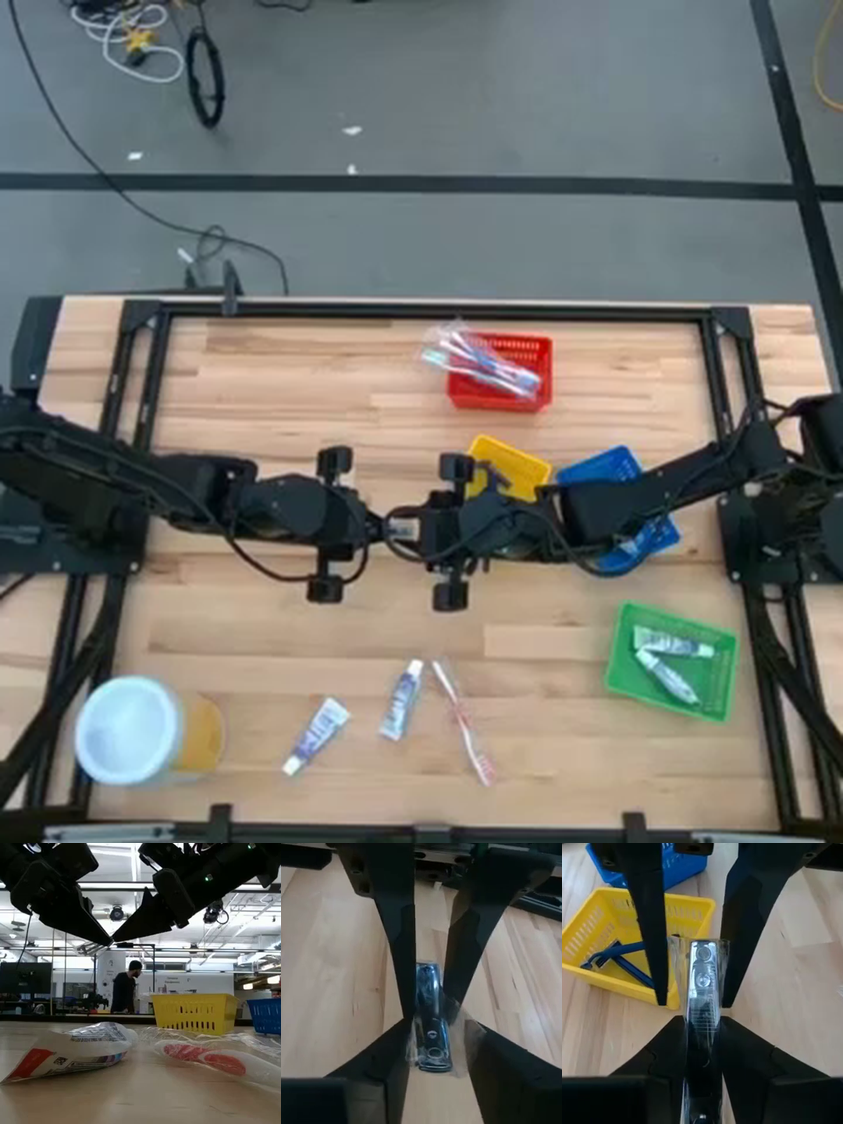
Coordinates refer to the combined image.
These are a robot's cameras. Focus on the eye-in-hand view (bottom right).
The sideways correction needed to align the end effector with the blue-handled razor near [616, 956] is 0.082 m to the left.
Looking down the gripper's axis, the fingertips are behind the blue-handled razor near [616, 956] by 0.180 m.
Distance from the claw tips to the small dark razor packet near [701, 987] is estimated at 0.021 m.
